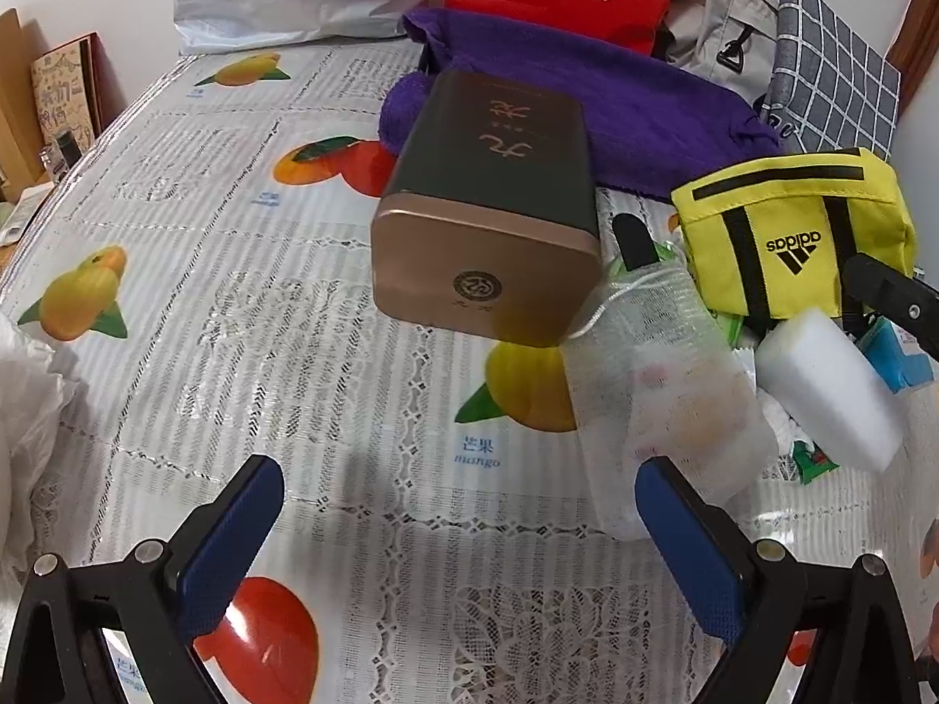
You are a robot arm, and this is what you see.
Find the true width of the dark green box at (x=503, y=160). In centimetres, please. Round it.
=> 7 centimetres
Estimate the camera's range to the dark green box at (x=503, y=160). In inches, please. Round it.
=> 6 inches
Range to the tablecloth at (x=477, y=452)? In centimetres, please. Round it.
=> 16 centimetres
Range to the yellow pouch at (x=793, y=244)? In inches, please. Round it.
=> 5 inches
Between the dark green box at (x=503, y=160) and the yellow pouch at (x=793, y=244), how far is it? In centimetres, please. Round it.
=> 12 centimetres
